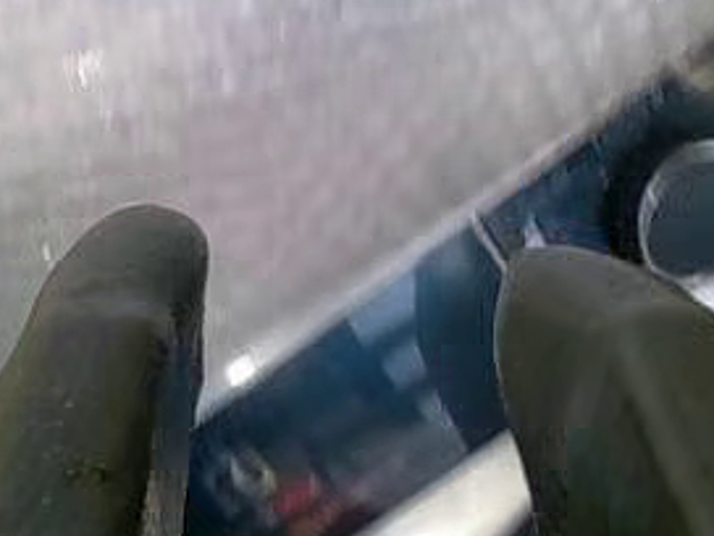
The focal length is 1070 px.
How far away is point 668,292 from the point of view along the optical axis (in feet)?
0.276

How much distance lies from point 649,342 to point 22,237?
142 millimetres

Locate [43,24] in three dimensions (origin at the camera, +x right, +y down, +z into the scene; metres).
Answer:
(-0.050, -0.039, 0.165)

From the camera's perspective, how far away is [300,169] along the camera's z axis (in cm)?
20.9

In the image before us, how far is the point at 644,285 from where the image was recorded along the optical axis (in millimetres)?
86

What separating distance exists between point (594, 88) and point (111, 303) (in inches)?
6.97

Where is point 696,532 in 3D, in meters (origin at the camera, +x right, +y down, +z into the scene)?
(0.019, 0.015, 0.064)

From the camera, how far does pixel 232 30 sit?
0.594 feet

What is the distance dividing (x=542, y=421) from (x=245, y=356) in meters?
0.165

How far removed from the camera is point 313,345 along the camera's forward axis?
259mm

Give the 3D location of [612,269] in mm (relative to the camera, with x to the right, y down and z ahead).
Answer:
(21, 0, 92)

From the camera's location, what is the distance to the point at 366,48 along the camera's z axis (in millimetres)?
196

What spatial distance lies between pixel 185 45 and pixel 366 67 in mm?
37

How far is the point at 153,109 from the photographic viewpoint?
18.4cm

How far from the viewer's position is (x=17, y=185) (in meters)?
0.183

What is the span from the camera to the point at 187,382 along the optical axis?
8.5 centimetres

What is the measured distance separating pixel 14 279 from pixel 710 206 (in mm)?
201
